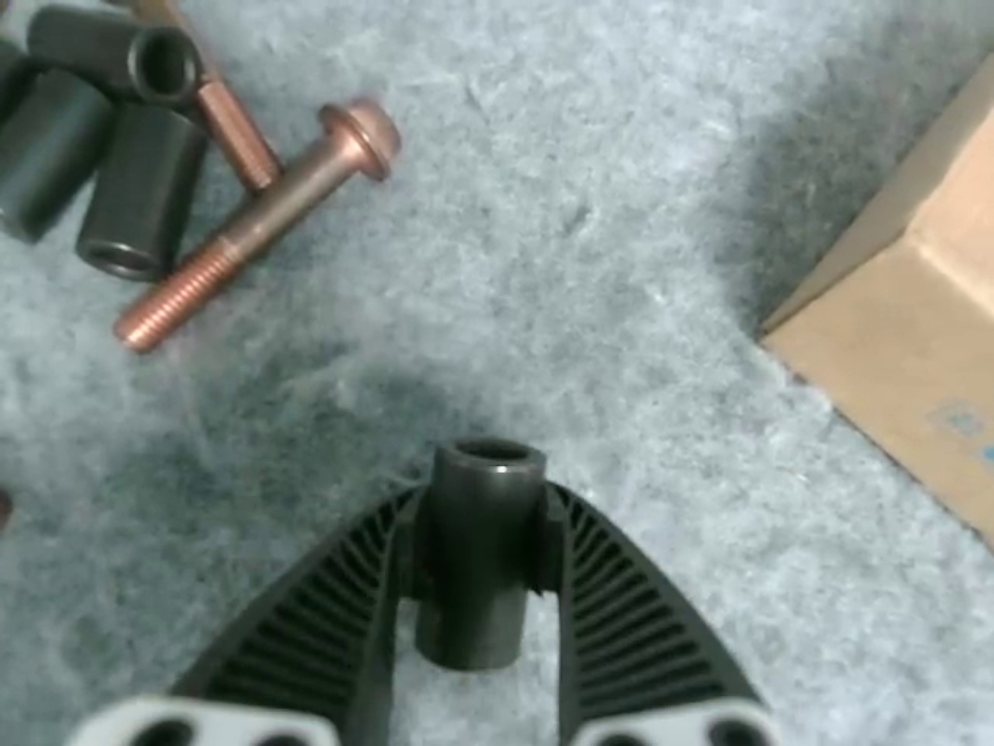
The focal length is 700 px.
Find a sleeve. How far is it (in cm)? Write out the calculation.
Location: (477, 575)
Edges: (481, 439), (481, 669)
Span in pixels = 669 − 439 = 230 px
True span ≈ 3.9 cm
Depth = focal length × true span / span in pixels = 700 × 3.9 / 230 = 11.9 cm
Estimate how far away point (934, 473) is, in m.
0.152
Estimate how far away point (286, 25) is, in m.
0.175
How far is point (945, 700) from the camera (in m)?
0.147
